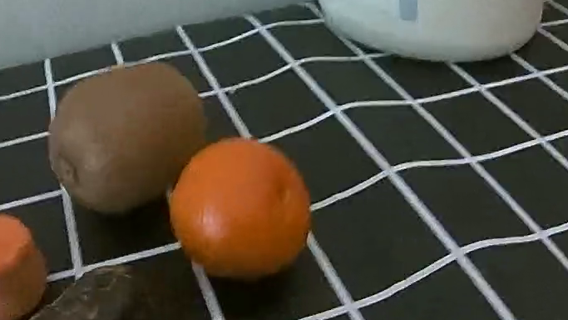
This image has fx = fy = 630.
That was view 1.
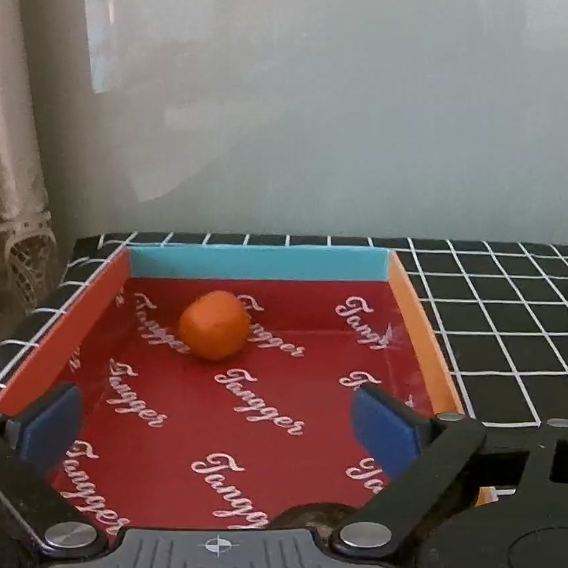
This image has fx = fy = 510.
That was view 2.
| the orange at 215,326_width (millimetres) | 40 |
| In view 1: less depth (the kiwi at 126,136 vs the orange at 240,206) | orange |
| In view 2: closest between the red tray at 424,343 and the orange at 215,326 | red tray |
